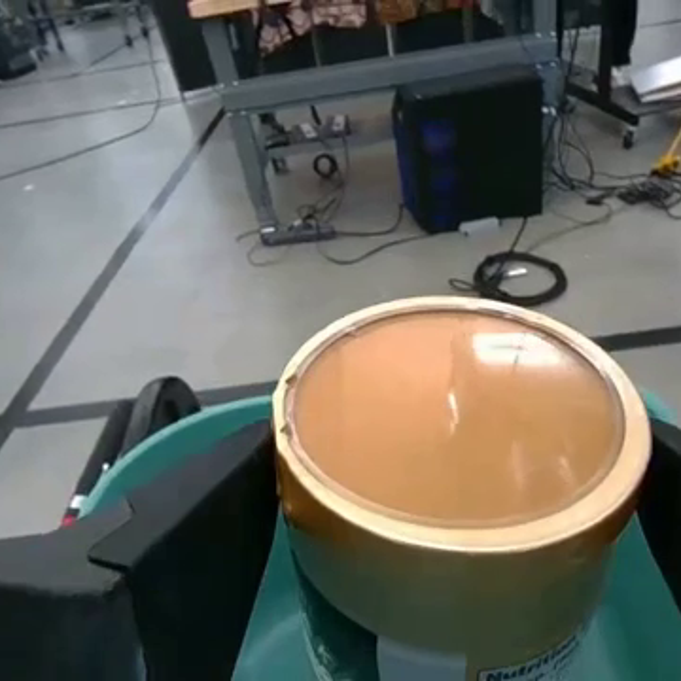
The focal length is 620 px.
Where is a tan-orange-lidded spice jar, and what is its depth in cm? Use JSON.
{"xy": [462, 428], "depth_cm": 9.6}
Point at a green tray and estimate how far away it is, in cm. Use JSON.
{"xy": [640, 646], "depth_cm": 15.9}
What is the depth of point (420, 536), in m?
0.080
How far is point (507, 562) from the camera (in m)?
0.080
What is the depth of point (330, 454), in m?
0.091
